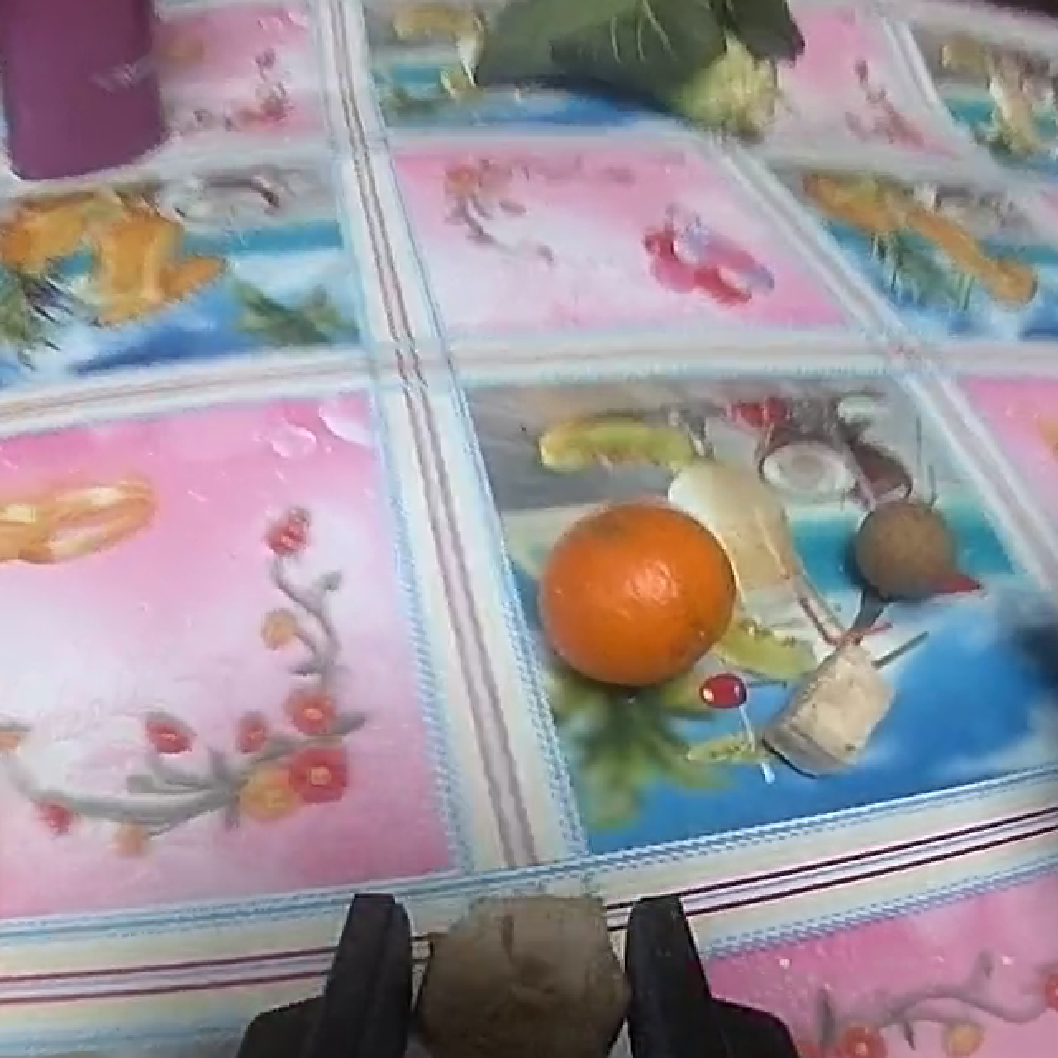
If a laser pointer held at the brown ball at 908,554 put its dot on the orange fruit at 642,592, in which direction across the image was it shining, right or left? left
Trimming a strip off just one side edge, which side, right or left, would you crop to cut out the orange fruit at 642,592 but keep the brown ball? left
